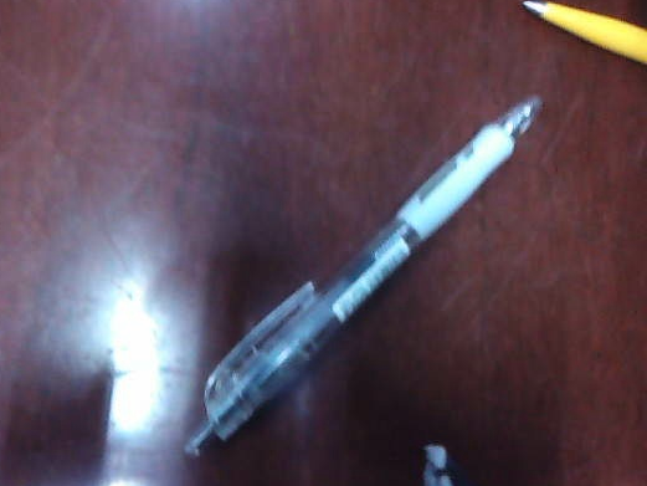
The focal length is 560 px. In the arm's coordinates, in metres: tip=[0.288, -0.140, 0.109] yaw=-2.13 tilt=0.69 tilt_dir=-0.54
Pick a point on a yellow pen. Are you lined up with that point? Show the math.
Yellow pen: pixel (615, 35)
Going straight down, the gripper lands at: (228, 412)
Gap right in the image: about 0.118 m
Gap up in the image: about 0.117 m
Image right, in the arm's axes = (cos(yaw), sin(yaw)) = (cos(-2.13), sin(-2.13)) = (-0.531, -0.848)
Image up, in the arm's axes = (-sin(yaw), cos(yaw)) = (0.848, -0.531)
Move = gap right * image right + gap up * image up = 0.118 * (-0.531, -0.848) + 0.117 * (0.848, -0.531) = (0.037, -0.162) m
New position = tip + move = (0.288, -0.140) + (0.037, -0.162) = (0.325, -0.302) m
Length of the move = sqrt(0.037^2 + (-0.162)^2) = 0.166 m
Lined up (within 0.02 m)? 0.166 >= 0.02, so no
